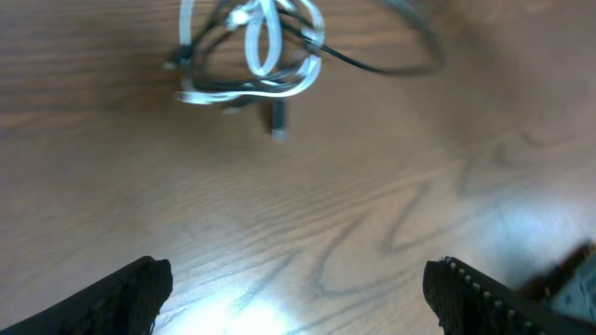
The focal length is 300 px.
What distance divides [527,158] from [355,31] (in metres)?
0.33

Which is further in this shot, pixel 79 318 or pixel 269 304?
pixel 269 304

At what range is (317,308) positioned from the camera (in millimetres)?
299

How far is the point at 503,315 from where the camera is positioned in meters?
0.06

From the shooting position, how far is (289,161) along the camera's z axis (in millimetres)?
313

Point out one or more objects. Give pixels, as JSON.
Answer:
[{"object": "cables", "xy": [253, 57]}]

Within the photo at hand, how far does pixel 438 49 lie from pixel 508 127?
166 millimetres

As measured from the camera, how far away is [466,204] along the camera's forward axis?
39.7cm

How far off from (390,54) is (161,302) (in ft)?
1.25

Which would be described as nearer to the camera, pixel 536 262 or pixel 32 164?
pixel 32 164

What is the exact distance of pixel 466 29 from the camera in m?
0.45

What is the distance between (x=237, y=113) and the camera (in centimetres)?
29.9

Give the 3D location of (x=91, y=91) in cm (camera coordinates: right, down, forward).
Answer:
(-17.7, -6.5, 25.4)

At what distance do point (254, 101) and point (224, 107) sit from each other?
0.03 m

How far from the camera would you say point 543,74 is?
51.2 centimetres

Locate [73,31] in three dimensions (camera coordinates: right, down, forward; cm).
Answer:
(-19.4, -11.7, 25.5)

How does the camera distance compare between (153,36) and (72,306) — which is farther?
(153,36)

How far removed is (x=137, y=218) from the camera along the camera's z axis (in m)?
0.25
